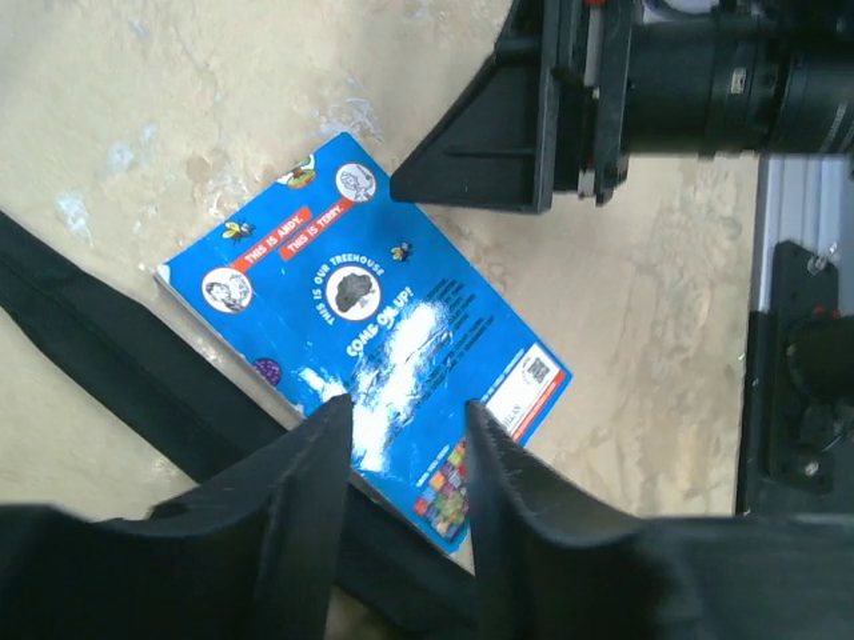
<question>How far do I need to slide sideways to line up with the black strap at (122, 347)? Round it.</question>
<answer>14 centimetres to the left.</answer>
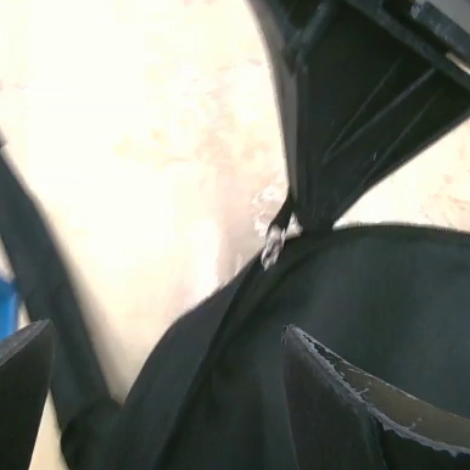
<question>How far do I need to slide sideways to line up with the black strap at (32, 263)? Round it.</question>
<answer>13 centimetres to the left.</answer>
